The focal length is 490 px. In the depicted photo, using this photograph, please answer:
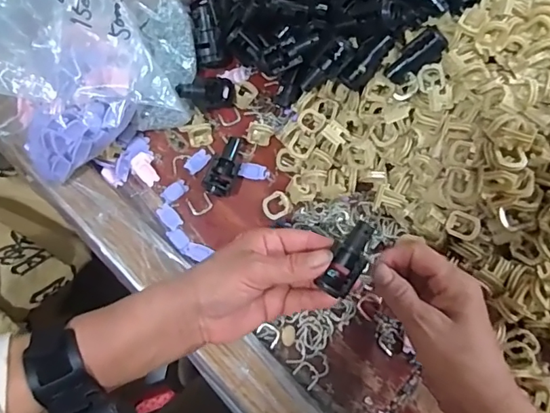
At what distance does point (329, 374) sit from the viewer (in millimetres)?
420

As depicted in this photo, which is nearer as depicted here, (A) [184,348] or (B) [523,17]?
(A) [184,348]

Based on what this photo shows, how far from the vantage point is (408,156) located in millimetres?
434

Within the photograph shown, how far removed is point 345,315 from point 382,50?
22.8 centimetres

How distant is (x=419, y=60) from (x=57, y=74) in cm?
29.7

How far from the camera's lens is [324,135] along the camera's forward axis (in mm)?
435

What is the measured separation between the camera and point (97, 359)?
1.045ft

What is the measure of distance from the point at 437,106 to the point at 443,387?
0.22 m

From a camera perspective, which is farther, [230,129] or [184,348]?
[230,129]

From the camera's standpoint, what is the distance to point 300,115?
17.70 inches

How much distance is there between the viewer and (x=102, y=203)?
0.41m

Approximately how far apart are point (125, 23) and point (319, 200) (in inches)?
8.76

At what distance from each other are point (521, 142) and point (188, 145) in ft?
0.90

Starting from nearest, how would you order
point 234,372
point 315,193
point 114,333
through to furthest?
point 114,333 → point 234,372 → point 315,193

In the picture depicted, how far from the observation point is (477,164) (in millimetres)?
403

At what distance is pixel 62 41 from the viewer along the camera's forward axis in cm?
35.7

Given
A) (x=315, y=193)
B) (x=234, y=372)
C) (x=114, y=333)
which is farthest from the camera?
(x=315, y=193)

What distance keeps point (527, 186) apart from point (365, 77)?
0.15 m

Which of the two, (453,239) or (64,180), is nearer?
(64,180)

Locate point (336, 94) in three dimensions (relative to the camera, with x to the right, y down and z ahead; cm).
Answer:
(5.5, -10.5, 45.7)

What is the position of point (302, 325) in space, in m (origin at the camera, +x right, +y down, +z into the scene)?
(0.021, 0.098, 0.423)

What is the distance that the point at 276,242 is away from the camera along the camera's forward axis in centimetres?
35.5

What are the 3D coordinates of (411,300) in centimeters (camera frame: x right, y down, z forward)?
(8.8, 6.0, 34.0)
